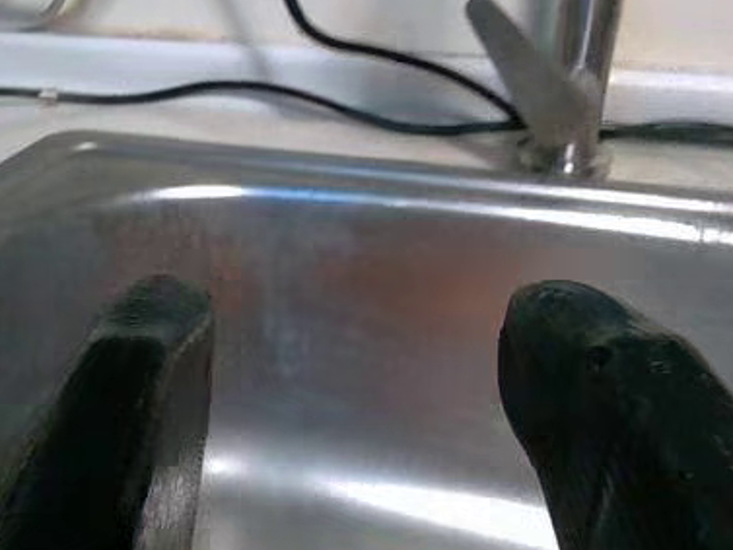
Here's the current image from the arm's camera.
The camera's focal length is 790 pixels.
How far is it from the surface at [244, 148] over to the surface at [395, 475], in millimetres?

183 mm.

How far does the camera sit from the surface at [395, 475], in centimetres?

40.5 cm.

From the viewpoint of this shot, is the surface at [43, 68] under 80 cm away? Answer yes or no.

Yes.

